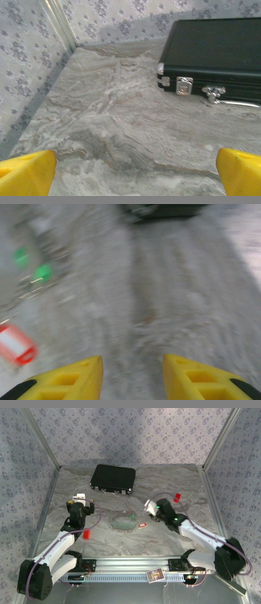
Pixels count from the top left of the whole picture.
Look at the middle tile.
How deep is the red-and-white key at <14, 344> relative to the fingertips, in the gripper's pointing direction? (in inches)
2.4 inches
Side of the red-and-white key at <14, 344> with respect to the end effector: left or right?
left
